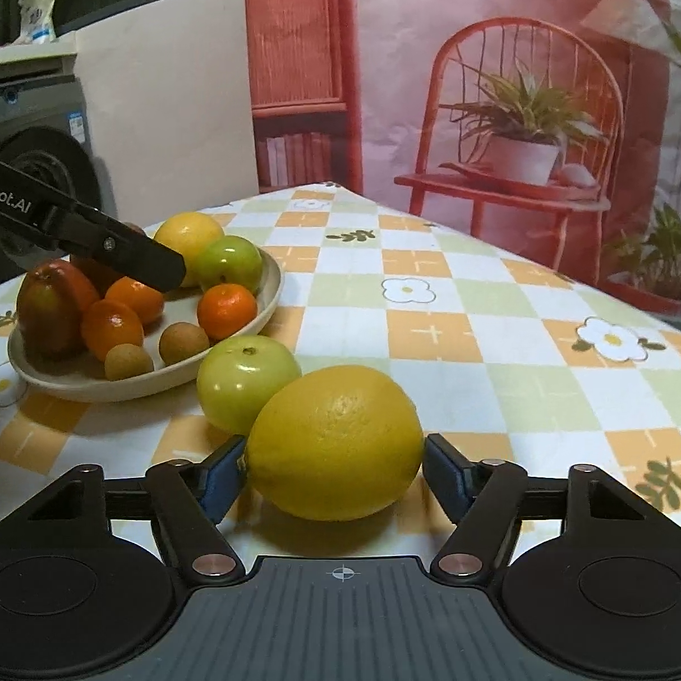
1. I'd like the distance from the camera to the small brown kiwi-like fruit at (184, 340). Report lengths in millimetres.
Around 211 millimetres.
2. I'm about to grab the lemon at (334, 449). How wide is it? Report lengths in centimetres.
Around 5.6 centimetres.
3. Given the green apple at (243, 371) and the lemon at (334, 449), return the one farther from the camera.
The green apple.
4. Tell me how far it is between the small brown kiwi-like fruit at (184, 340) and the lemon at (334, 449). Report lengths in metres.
Around 0.130 metres.
